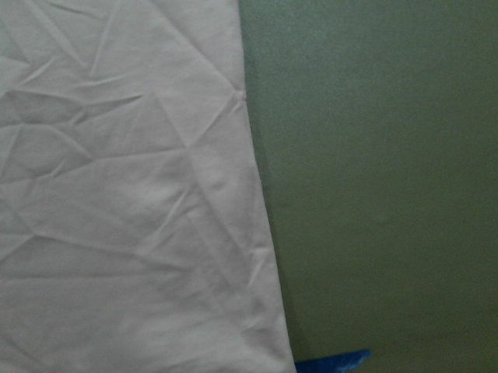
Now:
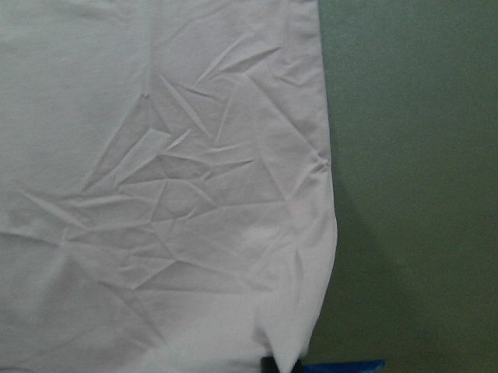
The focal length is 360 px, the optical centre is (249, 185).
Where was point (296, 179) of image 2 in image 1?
[201, 117]
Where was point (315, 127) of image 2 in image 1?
[225, 49]
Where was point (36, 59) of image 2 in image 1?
out of view
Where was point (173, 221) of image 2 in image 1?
[31, 180]
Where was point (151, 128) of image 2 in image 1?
[1, 56]
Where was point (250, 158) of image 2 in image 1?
[139, 91]
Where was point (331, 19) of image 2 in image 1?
out of view
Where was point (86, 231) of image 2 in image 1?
out of view
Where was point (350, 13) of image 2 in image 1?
out of view
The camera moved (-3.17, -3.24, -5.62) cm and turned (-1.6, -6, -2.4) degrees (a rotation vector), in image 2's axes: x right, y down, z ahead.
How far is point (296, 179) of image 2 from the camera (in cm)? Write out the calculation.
In image 1: (201, 117)
Lens distortion: small
Without the rotation = (201, 117) rotated by (1.6, 6, 2.4) degrees = (242, 106)
Parallax in y = 106 - 179 = -73 px
Pixels from centre = 106 - 185 = -79 px
Depth = (focal length · move down - pixels from centre · move ahead) / parallax = (360 · (-3.24) - (-79) · (-5.62)) / (-73) = (-1166.4 - 443.98) / (-73) = -1610.38 / (-73) = 22.1 cm
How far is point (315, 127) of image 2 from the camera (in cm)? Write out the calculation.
In image 1: (225, 49)
Lens distortion: small
Without the rotation = (225, 49) rotated by (1.6, 6, 2.4) degrees = (269, 37)
Parallax in y = 37 - 127 = -90 px
Pixels from centre = 37 - 185 = -148 px
Depth = (focal length · move down - pixels from centre · move ahead) / parallax = (360 · (-3.24) - (-148) · (-5.62)) / (-90) = (-1166.4 - 831.76) / (-90) = -1998.16 / (-90) = 22.2 cm
